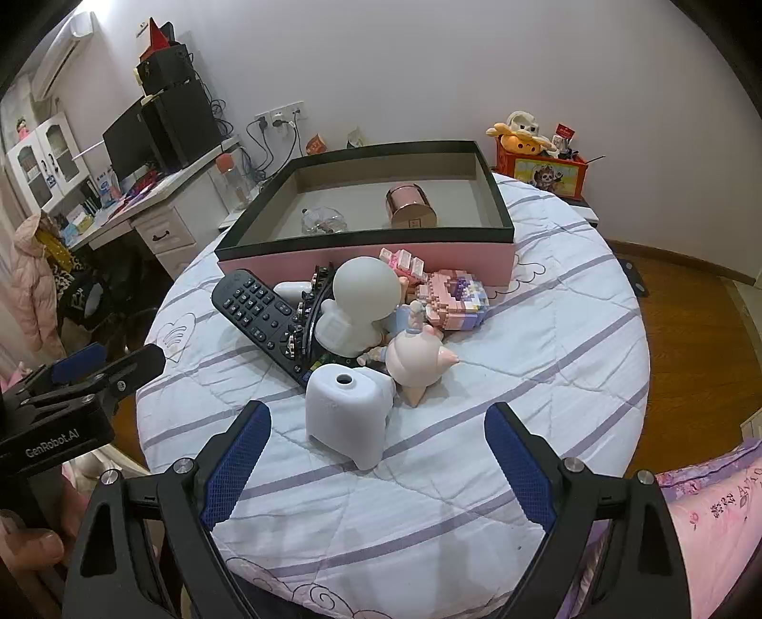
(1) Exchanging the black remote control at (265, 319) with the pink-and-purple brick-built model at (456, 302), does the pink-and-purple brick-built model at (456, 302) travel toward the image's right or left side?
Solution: left
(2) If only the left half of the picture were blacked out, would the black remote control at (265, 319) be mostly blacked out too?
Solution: yes
